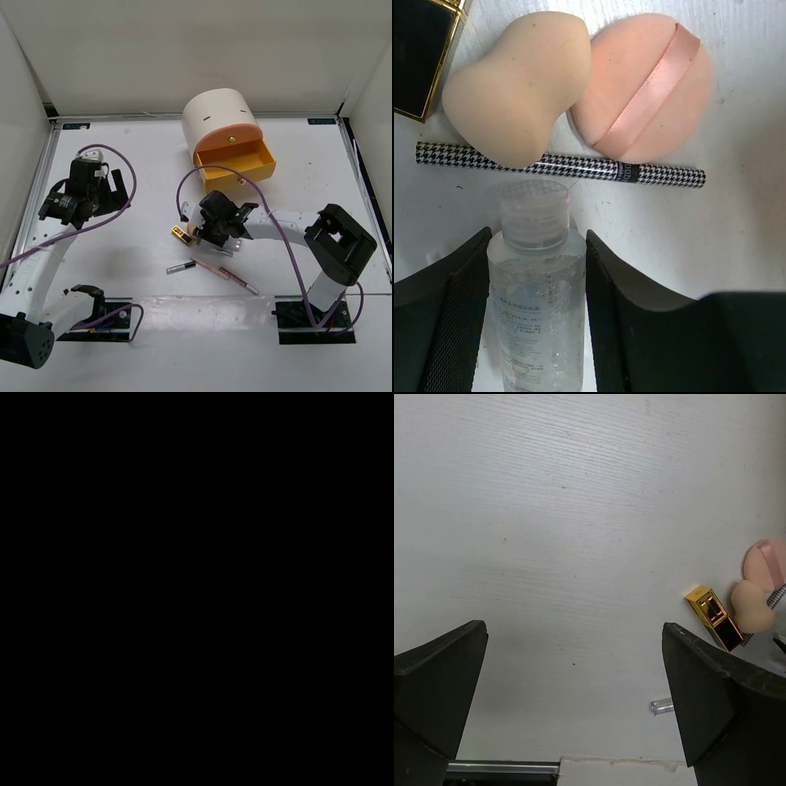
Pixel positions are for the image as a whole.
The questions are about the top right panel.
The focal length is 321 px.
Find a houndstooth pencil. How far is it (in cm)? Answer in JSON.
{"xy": [560, 166], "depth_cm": 13.8}
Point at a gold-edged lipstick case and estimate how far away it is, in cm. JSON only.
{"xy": [409, 52], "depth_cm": 9.9}
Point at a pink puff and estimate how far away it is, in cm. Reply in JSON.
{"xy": [640, 82], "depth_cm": 12.7}
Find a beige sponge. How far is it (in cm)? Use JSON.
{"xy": [512, 94], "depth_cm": 10.0}
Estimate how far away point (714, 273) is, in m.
0.187
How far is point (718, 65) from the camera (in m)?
0.140
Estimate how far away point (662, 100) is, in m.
0.130
